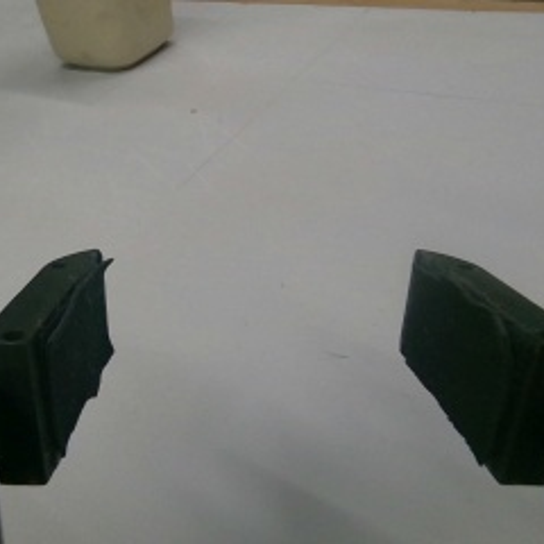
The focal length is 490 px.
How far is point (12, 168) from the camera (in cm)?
27.9
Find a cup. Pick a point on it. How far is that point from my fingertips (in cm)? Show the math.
Where the fingertips would meet: at (255, 300), depth ≈ 11.2 cm
Cup: at (107, 32), depth ≈ 34.4 cm
Forward = object depth - fingertip depth = 34.4 - 11.2 = 23.2 cm
Right of the fingertips ≈ -8.5 cm
Down from the fingertips ≈ -17.4 cm
Straight-line distance = sqrt(forward^2 + right^2 + down^2) = sqrt(23.2^2 + (-8.5)^2 + (-17.4)^2) = 30.2 cm
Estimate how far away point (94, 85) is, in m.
0.355
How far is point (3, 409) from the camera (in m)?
0.069
